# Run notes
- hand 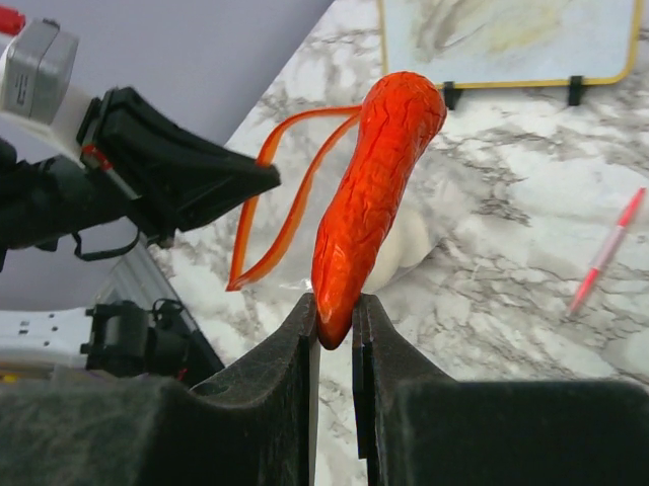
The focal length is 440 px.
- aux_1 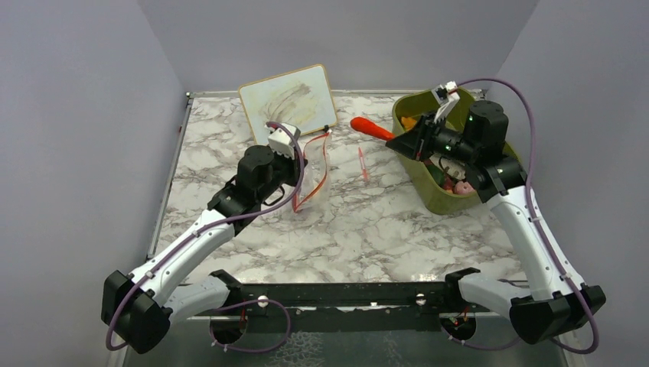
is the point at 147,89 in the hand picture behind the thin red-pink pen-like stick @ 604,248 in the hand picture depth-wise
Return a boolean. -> true
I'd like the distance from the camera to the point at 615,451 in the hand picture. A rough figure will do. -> around 29 mm
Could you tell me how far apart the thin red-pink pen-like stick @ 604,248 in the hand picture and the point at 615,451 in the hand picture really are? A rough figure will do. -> around 440 mm
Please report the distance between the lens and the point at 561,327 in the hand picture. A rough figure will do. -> around 396 mm
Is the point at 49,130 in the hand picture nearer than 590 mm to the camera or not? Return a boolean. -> true
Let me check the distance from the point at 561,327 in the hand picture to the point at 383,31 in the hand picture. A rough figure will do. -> around 429 mm
